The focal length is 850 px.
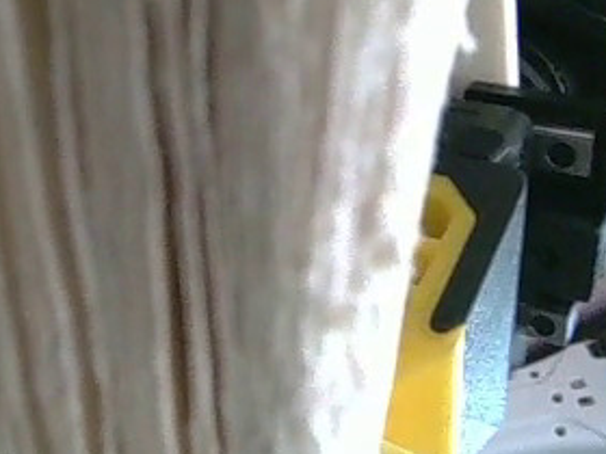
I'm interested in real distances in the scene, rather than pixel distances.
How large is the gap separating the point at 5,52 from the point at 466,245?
0.126m

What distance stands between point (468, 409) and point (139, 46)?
13.1cm

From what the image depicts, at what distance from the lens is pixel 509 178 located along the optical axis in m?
0.170

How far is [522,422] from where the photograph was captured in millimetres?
471

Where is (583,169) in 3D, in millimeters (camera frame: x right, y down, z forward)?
(61, -13, 196)

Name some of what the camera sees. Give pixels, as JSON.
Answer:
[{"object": "cream page block", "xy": [122, 98]}]

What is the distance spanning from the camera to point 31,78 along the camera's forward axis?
47 mm

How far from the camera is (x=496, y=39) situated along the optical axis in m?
0.226

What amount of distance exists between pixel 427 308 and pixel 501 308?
0.77 inches

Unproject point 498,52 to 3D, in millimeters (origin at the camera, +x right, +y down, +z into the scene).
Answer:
(51, -46, 226)

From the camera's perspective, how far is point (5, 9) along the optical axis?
45 mm

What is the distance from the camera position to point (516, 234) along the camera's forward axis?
0.169 metres

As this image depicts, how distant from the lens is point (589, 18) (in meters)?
0.238

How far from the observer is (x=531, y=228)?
0.673 ft
